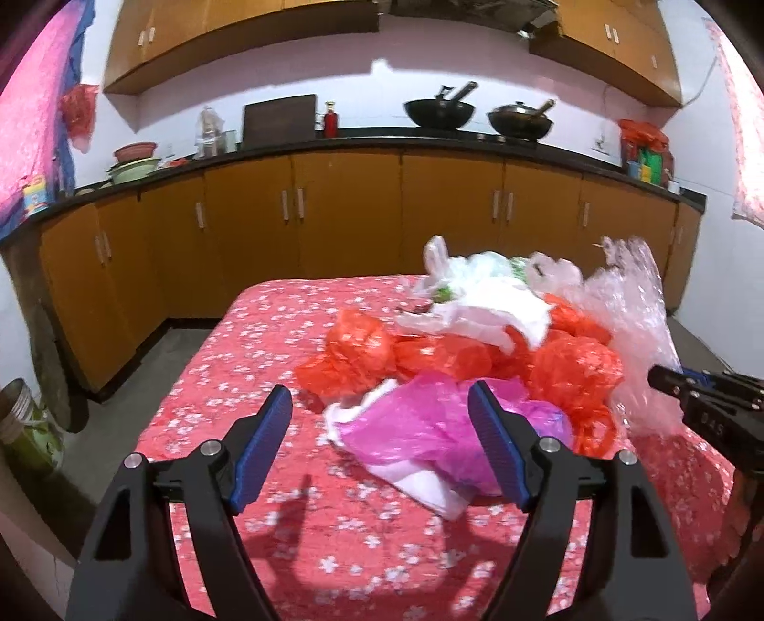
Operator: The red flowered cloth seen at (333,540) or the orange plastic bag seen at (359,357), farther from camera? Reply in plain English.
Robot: The orange plastic bag is deeper.
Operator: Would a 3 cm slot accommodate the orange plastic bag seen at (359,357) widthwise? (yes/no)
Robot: No.
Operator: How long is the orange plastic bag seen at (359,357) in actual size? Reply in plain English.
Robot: I'd say 7.1 cm.
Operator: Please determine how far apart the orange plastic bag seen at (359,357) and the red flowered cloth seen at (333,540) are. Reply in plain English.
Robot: It comes to 12.1 cm.
